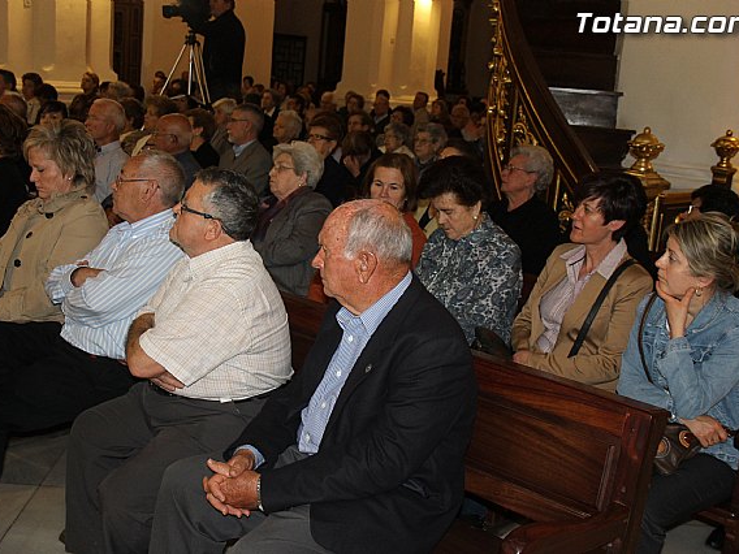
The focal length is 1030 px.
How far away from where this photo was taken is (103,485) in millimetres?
3210

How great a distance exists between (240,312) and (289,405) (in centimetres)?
35

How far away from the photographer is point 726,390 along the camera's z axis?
10.4 feet

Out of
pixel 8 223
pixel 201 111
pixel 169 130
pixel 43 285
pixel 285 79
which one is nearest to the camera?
pixel 43 285

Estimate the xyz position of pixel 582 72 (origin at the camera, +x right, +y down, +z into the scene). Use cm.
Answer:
(148, -143, 718)

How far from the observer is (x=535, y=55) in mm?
7234

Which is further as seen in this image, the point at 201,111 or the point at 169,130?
the point at 201,111

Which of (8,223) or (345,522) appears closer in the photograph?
(345,522)

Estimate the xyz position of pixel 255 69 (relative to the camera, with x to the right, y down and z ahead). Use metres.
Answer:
(-2.25, -4.11, 20.30)

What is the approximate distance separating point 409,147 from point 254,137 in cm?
169

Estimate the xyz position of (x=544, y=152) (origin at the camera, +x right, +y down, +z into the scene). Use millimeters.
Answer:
(925, -657, 5438)

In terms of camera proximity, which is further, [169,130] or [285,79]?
[285,79]

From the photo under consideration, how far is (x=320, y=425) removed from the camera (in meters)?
2.86

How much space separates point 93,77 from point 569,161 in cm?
827

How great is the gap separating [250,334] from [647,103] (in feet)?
14.8

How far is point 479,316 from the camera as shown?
404 centimetres

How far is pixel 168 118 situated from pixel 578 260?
143 inches

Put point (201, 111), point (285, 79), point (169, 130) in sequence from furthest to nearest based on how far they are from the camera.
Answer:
point (285, 79) > point (201, 111) > point (169, 130)

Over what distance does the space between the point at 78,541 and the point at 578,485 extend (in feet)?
5.69

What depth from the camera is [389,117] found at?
13051 mm

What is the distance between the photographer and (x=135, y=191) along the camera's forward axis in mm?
3874

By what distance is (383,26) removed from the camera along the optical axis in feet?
55.1

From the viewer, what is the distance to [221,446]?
3.20 meters
